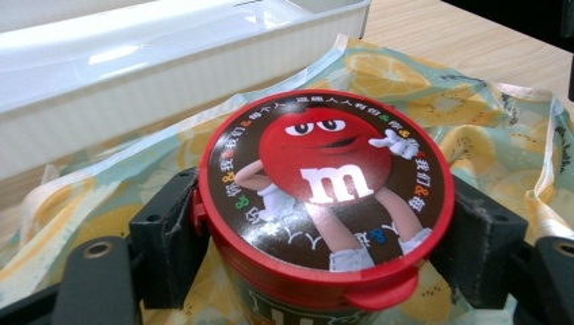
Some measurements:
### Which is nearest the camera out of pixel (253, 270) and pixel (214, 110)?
pixel (253, 270)

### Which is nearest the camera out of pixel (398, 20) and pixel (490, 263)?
pixel (490, 263)

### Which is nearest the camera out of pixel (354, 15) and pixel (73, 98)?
pixel (73, 98)

